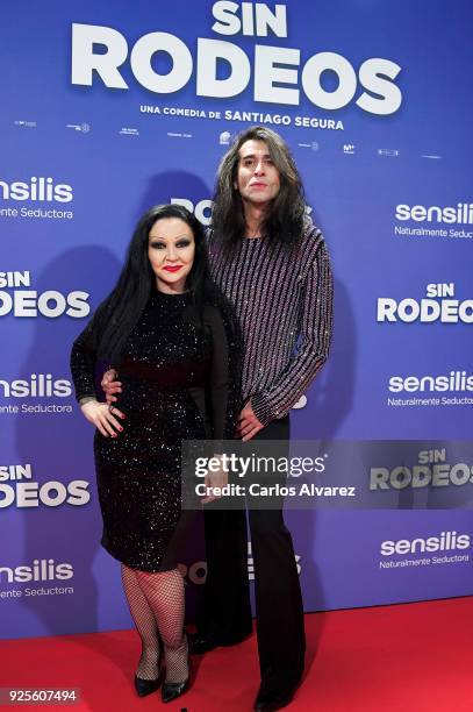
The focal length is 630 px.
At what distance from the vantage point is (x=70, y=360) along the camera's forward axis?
223 centimetres

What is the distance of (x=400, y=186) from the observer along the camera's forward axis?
2.64m

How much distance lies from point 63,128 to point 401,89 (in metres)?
1.37

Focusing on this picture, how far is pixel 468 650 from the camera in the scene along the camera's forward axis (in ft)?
8.00

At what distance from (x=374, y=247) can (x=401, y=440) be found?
84 centimetres

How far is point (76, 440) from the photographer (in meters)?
2.46

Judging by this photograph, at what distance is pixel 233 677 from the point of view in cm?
223

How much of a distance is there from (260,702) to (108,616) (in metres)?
0.78

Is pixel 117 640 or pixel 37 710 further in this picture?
pixel 117 640

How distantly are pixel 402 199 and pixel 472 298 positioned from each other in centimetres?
54

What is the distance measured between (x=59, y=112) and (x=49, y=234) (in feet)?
1.45

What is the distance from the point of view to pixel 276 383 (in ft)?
6.60

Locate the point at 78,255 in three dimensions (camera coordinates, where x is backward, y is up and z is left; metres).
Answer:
(-2.39, 0.38, 0.59)

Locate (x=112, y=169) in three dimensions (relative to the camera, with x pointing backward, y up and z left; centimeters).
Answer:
(-238, 70, 47)

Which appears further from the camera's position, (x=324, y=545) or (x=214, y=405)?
(x=324, y=545)

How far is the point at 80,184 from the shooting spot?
2.36 metres

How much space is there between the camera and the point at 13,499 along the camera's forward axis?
243 centimetres

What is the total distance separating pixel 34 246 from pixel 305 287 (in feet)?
3.40

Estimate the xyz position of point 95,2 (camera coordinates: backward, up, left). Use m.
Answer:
(-2.30, 1.28, 0.51)

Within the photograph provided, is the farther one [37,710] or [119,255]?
[119,255]

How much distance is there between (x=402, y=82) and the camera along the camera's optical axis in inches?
103
